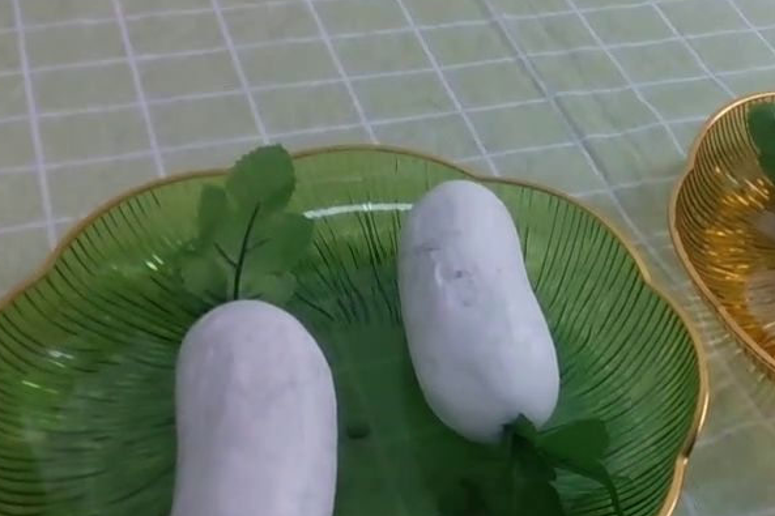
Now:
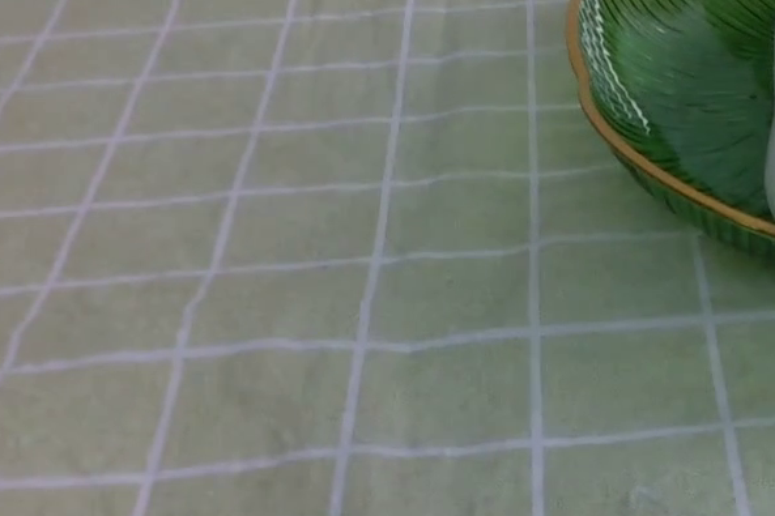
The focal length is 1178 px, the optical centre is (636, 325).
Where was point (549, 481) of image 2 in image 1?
out of view
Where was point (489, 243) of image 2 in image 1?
out of view
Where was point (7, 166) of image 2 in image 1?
out of view
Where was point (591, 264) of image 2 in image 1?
out of view
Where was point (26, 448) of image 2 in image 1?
out of view
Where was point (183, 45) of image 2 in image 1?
out of view
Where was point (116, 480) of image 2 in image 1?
out of view
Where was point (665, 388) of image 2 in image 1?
out of view
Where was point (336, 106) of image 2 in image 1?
out of view
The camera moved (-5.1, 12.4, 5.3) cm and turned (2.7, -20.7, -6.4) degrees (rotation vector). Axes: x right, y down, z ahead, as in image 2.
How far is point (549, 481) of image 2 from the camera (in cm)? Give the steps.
In image 1: out of view, so can't triangulate
Estimated depth ≈ 28.4 cm
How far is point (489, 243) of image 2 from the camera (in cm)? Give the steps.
In image 1: out of view, so can't triangulate
Estimated depth ≈ 35.5 cm
